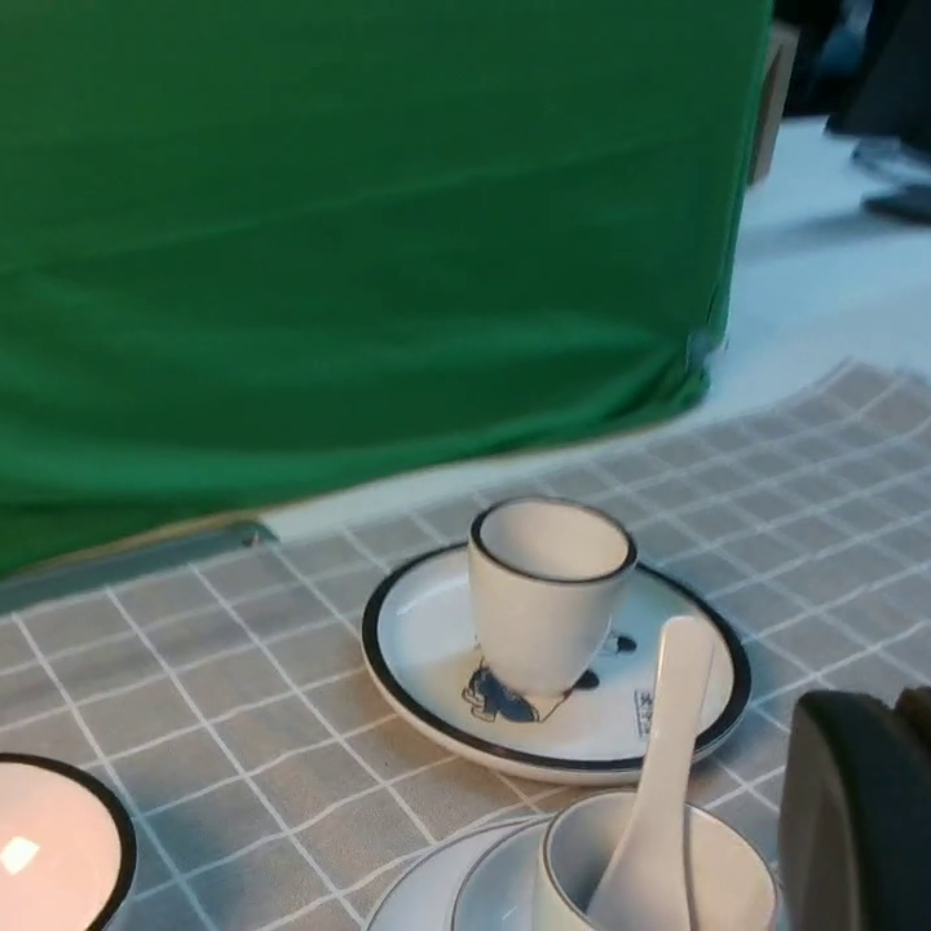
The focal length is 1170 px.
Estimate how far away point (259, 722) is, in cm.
53.7
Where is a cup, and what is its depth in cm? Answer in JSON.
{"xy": [555, 554], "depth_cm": 56.1}
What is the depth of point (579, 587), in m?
0.509
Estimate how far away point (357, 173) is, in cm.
65.7
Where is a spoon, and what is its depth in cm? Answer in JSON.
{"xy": [640, 881], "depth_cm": 36.9}
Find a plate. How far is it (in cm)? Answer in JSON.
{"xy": [572, 741], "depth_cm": 53.7}
